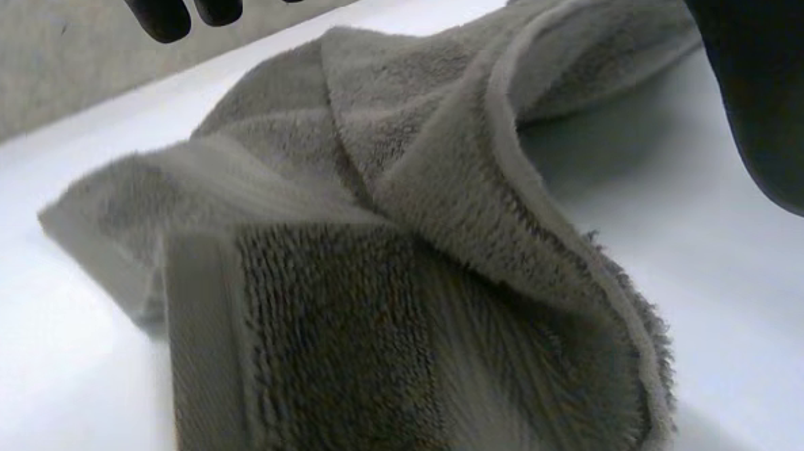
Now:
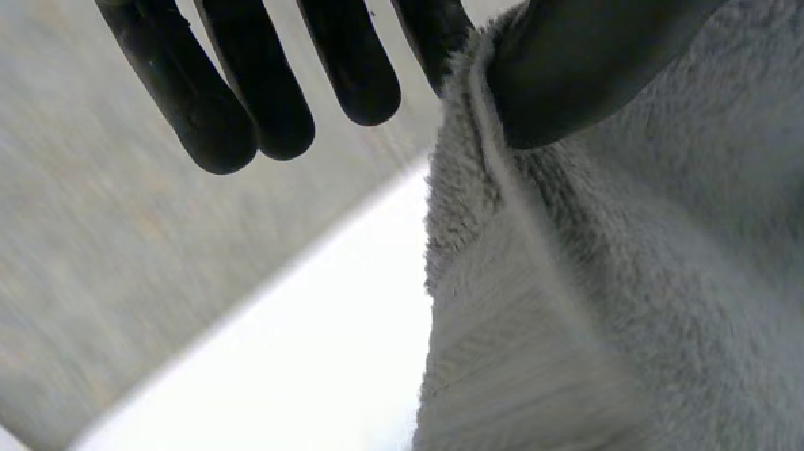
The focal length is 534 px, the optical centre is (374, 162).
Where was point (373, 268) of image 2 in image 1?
[169, 107]
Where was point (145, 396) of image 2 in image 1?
out of view
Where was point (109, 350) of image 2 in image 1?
out of view
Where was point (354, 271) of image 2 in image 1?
[152, 108]
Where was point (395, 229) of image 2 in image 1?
[205, 83]
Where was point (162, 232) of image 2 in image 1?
out of view
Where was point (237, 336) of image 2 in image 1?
[21, 148]
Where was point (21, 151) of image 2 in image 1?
out of view
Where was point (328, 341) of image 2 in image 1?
[99, 154]
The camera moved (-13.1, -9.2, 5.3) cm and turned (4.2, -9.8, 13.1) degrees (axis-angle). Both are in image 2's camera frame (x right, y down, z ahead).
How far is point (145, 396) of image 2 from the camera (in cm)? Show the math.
Same point in image 1: out of view, so can't triangulate
Depth ≈ 61.4 cm
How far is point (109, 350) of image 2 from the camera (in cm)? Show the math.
Same point in image 1: out of view, so can't triangulate
Depth ≈ 63.2 cm
